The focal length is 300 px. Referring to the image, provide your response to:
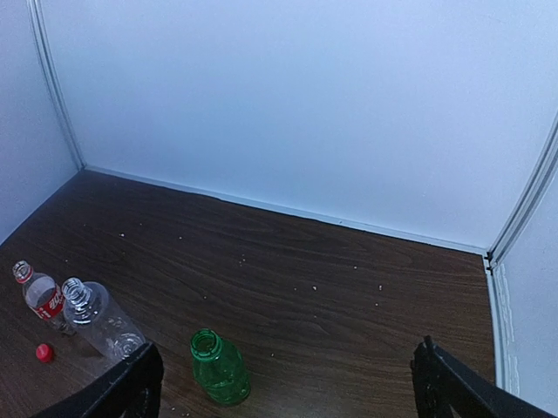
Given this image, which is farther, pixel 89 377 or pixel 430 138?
pixel 430 138

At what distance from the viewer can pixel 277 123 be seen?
0.528 m

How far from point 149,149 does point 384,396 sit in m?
0.706

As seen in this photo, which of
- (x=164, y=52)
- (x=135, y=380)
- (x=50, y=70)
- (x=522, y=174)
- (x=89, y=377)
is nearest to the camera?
(x=135, y=380)

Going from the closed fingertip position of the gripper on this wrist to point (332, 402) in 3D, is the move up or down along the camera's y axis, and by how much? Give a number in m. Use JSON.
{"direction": "down", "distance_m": 0.205}

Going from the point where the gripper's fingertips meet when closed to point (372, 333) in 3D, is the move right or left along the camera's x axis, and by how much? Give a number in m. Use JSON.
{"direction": "right", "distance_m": 0.135}

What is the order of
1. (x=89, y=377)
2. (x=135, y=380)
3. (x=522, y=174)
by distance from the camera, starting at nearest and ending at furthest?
(x=135, y=380), (x=89, y=377), (x=522, y=174)

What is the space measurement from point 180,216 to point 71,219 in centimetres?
30.3

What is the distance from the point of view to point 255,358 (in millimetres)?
383

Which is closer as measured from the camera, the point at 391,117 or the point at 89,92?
the point at 391,117

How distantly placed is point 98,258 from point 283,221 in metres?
0.394

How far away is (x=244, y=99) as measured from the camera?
519 mm

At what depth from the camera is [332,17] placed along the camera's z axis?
15.15 inches

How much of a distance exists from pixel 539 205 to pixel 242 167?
606 mm

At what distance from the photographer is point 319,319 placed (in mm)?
433

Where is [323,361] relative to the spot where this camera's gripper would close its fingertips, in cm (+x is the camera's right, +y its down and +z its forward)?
(5.6, 16.5, 28.6)

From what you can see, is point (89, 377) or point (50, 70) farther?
point (50, 70)

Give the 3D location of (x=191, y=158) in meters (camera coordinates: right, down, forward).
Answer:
(-0.208, -0.111, 0.645)

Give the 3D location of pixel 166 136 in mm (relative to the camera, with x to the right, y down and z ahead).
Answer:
(-268, -163, 630)

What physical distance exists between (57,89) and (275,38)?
680mm

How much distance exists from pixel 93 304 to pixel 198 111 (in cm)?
41.9

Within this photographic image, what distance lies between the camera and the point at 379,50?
0.395 m

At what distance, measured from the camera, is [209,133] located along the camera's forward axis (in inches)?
23.19

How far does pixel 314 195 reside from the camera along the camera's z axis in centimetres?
60.2

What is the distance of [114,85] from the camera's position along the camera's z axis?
1.919ft

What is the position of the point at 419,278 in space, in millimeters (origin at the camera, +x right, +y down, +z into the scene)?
(245, 128, 483)

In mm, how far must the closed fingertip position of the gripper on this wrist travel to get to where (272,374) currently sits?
325
